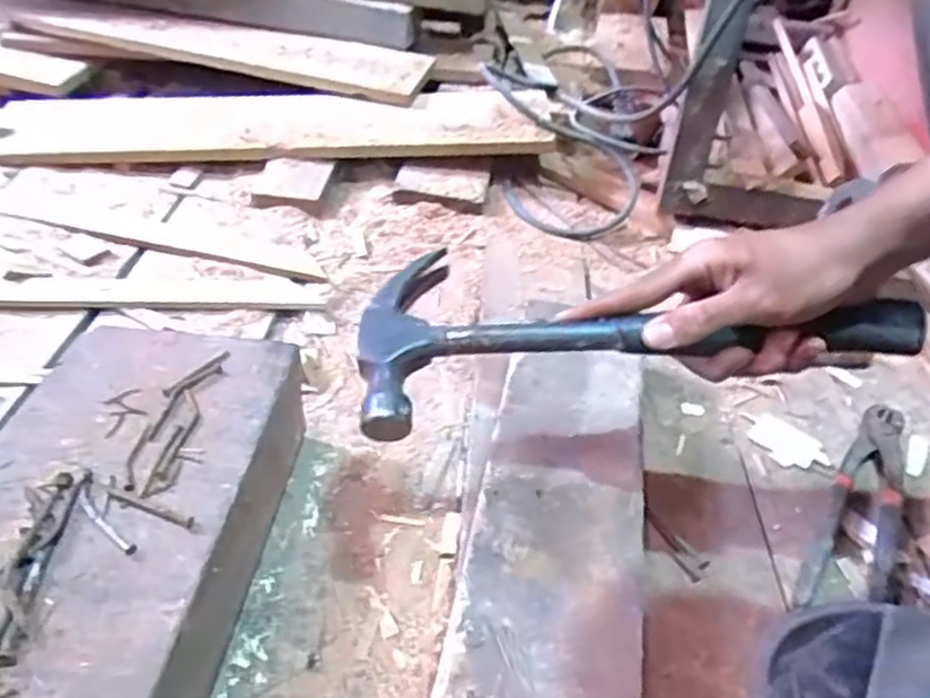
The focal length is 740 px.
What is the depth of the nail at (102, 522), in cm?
37.0
